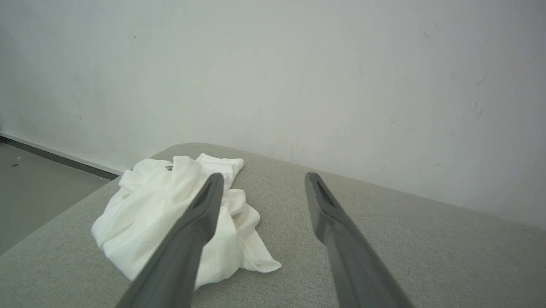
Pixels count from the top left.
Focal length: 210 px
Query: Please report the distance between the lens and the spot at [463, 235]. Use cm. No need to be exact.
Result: 34 centimetres, roughly.
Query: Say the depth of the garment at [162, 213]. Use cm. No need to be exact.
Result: That's 20 centimetres.
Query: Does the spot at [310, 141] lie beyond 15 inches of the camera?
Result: Yes.
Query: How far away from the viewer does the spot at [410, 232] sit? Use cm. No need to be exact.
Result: About 32 centimetres from the camera.
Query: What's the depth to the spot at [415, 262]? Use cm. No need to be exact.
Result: 27 centimetres from the camera.
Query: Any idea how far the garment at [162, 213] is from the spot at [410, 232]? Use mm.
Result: I'd say 352 millimetres.
